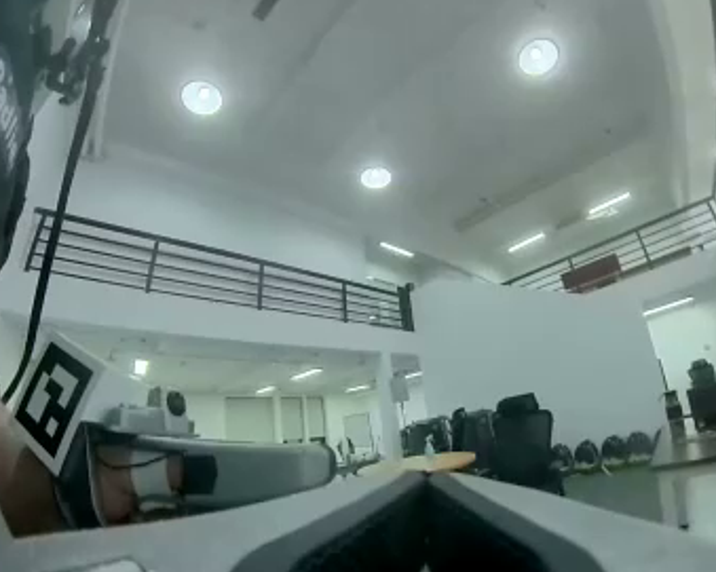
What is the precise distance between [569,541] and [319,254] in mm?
6481

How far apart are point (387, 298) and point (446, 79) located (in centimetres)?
439.1

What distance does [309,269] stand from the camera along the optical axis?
20.190 ft

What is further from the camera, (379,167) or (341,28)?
(379,167)

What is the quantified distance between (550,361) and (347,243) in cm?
466.3

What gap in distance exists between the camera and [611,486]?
8.640 ft

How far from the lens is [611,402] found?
11.660 ft

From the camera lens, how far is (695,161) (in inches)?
140.48

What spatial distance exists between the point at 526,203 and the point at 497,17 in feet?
12.823

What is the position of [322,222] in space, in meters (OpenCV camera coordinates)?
(-0.768, -1.328, 6.754)

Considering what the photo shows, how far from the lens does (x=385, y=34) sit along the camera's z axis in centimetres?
360.0

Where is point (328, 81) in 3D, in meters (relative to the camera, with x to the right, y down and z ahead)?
(-0.514, -2.913, 4.227)

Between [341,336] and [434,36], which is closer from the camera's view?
[434,36]

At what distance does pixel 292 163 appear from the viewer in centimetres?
553.4

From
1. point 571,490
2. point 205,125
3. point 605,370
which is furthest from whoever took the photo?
point 205,125

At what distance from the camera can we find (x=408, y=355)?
6.318m

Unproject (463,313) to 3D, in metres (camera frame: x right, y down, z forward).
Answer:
(2.076, 0.539, 6.011)

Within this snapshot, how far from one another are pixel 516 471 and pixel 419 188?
518.5 centimetres

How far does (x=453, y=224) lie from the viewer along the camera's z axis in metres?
6.861

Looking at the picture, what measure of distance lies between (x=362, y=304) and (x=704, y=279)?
22.273 ft

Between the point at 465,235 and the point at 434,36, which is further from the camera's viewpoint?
the point at 465,235

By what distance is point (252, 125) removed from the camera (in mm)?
4832

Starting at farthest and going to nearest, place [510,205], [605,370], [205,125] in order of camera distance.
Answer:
[510,205] → [205,125] → [605,370]
